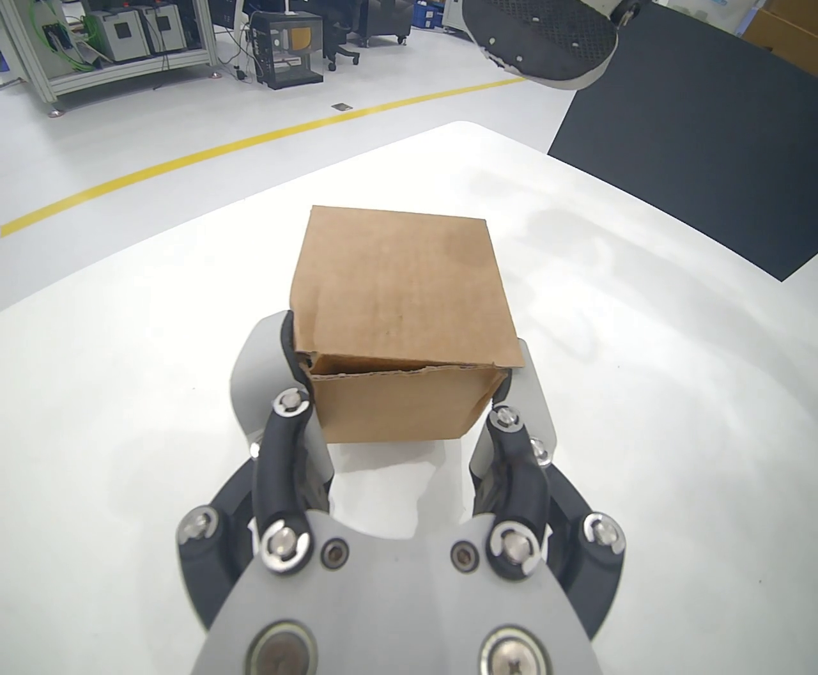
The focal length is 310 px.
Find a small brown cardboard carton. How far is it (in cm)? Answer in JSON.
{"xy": [407, 343], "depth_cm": 10.2}
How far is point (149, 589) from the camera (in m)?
0.128
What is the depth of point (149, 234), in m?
1.168
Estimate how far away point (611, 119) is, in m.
0.777
